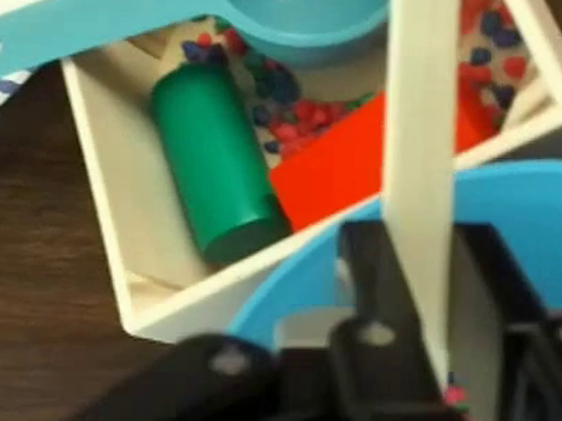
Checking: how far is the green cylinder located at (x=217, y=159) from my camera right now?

around 12.5in

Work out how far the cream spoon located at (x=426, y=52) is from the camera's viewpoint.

around 6.5in

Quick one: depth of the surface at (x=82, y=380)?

around 14.1in

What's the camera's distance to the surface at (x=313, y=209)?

around 11.5in

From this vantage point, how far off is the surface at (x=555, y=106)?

around 9.3in

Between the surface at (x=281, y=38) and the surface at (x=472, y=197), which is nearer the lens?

the surface at (x=472, y=197)

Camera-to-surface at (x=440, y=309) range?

around 6.6in

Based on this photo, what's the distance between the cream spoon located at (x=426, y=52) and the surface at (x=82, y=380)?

around 9.1in

